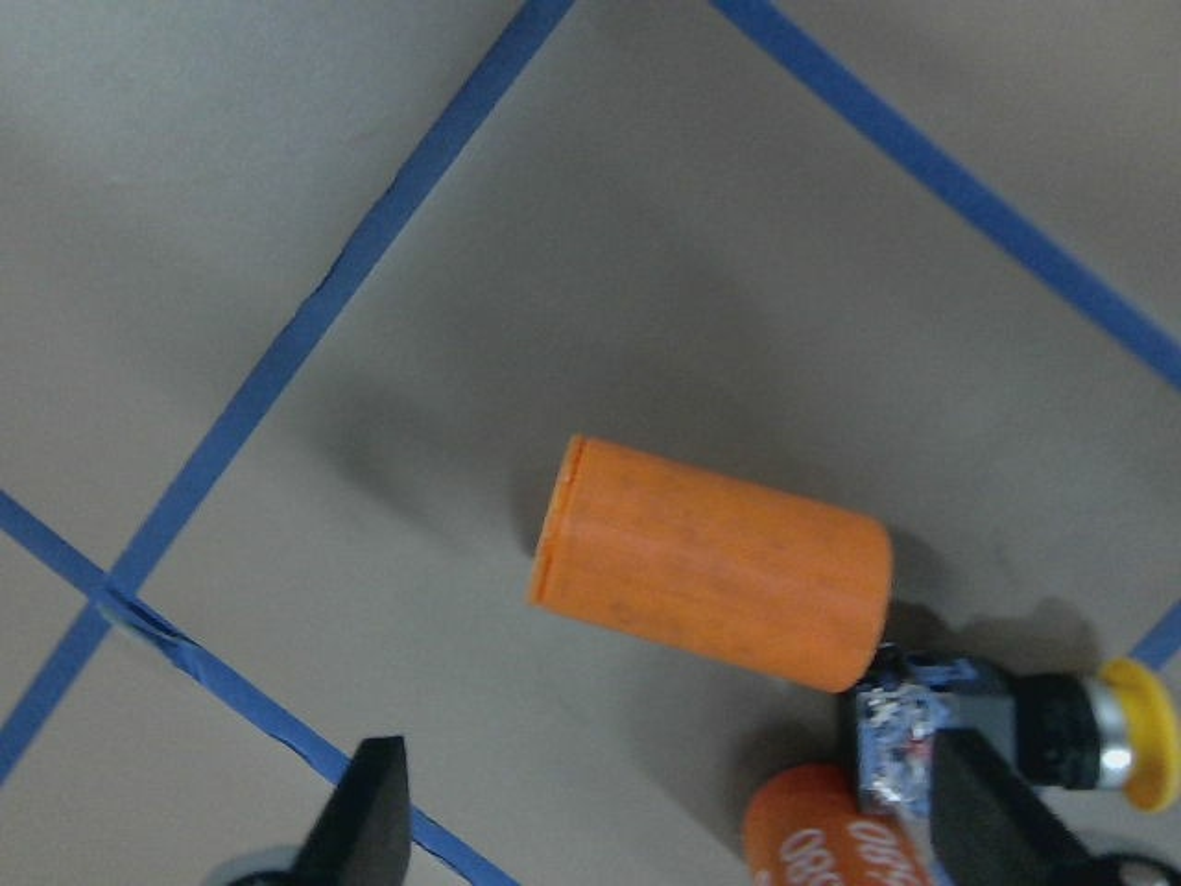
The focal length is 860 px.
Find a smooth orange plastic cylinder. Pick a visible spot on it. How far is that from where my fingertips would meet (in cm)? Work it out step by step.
Where the fingertips would meet: pixel (662, 753), depth ≈ 16.0 cm
Smooth orange plastic cylinder: pixel (751, 576), depth ≈ 19.7 cm
Ahead = object depth - fingertip depth = 19.7 - 16.0 = 3.7 cm
Right of the fingertips ≈ 2.3 cm
Down from the fingertips ≈ -2.8 cm
Straight-line distance = √(ahead² + right² + down²) = √(3.7² + 2.3² + (-2.8)²) = 5.2 cm
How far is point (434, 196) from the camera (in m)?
0.229
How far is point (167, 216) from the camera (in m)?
0.233
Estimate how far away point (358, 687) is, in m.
0.250
